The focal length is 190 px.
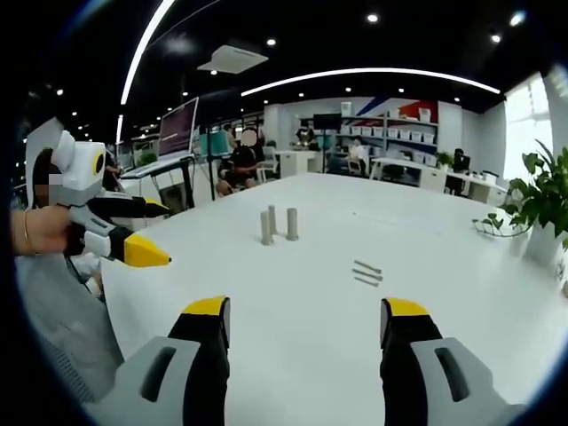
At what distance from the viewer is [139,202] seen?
19.7 centimetres

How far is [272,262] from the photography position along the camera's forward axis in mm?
313

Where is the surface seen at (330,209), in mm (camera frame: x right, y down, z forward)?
(103, -20, 550)

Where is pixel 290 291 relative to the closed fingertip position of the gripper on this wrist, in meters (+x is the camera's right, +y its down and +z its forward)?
(-0.011, 0.043, 0.122)

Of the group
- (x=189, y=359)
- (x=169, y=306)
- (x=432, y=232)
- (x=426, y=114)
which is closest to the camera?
(x=189, y=359)

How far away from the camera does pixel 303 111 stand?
548.6 cm

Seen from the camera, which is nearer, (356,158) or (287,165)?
(287,165)

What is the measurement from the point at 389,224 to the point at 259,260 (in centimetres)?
33.9

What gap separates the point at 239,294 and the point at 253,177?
2294 mm

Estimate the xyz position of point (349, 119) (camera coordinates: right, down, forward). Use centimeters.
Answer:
(160.8, -292.6, 495.4)

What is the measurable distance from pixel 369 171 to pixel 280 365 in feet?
16.168

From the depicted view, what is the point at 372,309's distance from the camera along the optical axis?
0.208 m

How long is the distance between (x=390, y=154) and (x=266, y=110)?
4.062 m

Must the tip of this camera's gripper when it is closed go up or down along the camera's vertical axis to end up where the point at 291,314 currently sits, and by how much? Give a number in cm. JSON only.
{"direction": "down", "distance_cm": 5.9}

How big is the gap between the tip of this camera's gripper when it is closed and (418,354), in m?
0.089

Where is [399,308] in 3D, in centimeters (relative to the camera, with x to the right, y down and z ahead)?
(8.1, 7.1, 11.7)

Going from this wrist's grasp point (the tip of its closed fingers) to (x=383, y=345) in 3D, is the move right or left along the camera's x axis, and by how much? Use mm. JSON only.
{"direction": "right", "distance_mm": 60}

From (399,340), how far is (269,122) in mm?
6316

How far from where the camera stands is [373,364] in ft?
0.441

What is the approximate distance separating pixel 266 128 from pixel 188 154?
566.7 cm

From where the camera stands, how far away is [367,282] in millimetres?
257

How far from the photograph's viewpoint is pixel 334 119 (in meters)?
3.687

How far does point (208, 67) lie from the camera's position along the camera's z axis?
2.317 metres

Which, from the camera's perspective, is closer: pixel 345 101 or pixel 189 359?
pixel 189 359

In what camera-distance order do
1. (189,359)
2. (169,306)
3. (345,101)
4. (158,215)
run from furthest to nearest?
(345,101) → (158,215) → (169,306) → (189,359)

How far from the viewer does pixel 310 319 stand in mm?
202

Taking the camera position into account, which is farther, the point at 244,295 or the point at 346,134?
the point at 346,134
